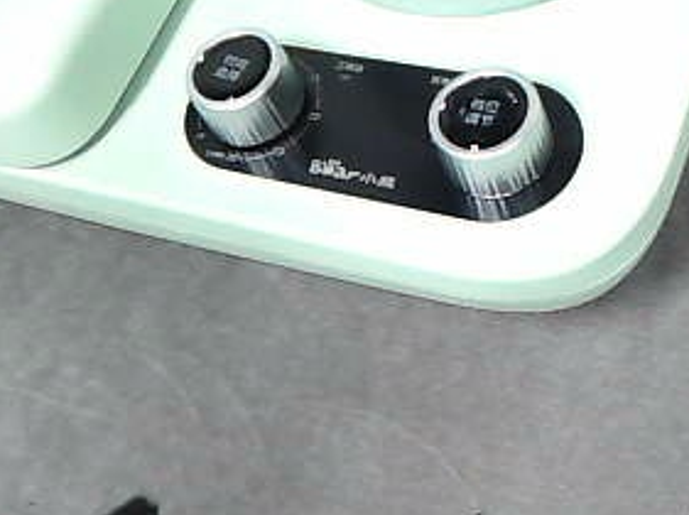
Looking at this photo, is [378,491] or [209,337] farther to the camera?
[209,337]

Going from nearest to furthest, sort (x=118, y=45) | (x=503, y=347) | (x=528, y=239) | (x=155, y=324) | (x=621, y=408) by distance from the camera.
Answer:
(x=528, y=239) → (x=621, y=408) → (x=503, y=347) → (x=118, y=45) → (x=155, y=324)

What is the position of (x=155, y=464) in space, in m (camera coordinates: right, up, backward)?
(-0.063, -0.069, -0.375)

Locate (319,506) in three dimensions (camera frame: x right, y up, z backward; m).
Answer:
(-0.008, -0.078, -0.349)

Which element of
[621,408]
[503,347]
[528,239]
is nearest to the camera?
[528,239]

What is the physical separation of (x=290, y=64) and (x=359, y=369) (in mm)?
102

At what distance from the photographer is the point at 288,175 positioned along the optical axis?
347 mm

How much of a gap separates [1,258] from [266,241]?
0.14 m

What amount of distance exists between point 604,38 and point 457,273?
89 mm

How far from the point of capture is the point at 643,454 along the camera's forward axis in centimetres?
32.4

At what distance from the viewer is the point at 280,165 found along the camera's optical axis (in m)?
0.35

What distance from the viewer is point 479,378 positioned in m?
0.35

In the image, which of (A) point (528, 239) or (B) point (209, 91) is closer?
(A) point (528, 239)

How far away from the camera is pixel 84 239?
43.4 cm

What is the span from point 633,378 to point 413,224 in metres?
0.09

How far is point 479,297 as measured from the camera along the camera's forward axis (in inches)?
12.68

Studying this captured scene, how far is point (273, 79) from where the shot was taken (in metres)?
0.34

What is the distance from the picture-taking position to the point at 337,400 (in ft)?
1.20

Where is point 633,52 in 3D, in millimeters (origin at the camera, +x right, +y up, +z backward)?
(87, 62, -330)

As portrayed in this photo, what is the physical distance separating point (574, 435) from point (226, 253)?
0.13 meters

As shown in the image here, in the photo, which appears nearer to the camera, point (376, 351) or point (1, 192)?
point (376, 351)

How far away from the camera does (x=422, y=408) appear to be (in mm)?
354

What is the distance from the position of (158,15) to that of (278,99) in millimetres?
71
